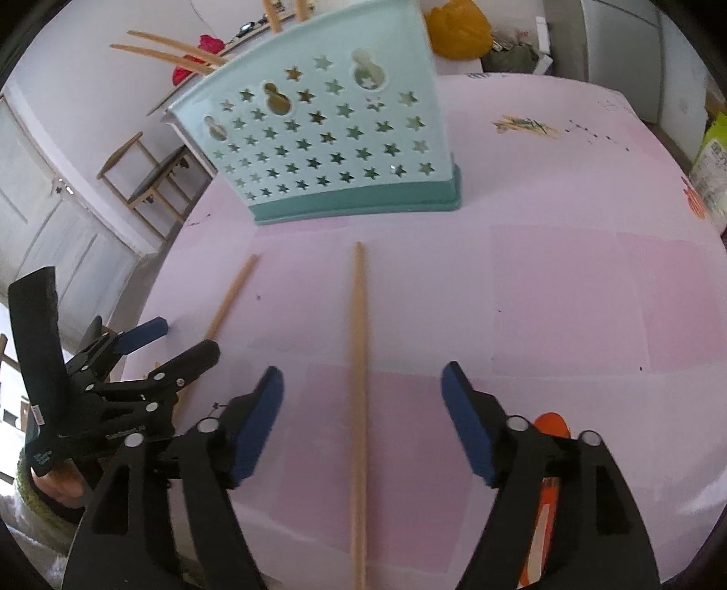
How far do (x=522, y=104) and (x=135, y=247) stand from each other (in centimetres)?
210.4

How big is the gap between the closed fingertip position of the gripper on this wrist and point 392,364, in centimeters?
1.9

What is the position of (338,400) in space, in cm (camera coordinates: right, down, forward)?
(-1.1, 5.2, 13.8)

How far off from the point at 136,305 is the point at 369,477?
1730 mm

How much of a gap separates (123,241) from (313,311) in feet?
6.655

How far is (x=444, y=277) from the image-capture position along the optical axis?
15.5 centimetres

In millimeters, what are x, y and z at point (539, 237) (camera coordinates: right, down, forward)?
(112, -39, 145)

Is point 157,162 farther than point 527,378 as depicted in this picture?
Yes

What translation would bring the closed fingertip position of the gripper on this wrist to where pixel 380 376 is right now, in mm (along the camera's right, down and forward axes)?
(9, 2, 9)

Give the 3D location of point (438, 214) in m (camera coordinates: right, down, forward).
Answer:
(0.054, -0.059, 0.181)

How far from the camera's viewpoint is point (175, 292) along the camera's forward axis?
0.808 ft

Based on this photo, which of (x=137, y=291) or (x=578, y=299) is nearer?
(x=578, y=299)

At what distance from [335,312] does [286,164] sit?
11.2cm

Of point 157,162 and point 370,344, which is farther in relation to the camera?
point 157,162

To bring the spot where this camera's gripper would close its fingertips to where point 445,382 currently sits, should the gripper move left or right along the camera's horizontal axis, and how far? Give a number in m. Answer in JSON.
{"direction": "right", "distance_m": 0.033}

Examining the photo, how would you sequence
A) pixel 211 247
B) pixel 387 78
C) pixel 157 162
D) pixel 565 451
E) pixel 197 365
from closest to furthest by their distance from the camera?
pixel 565 451
pixel 387 78
pixel 197 365
pixel 211 247
pixel 157 162

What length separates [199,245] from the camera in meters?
0.274

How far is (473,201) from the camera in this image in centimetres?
17.6

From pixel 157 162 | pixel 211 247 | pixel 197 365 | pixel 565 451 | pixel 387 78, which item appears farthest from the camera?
pixel 157 162

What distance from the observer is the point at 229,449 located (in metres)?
0.067

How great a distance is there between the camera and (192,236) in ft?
0.966

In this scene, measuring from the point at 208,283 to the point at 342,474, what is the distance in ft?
0.652

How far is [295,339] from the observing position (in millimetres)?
166

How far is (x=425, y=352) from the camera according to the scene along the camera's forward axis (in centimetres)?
13.6

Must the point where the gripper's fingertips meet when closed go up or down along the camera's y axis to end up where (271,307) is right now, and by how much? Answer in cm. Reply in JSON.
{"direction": "up", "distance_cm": 3.2}

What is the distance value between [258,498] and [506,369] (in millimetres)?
149

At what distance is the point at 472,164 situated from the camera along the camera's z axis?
0.197 meters
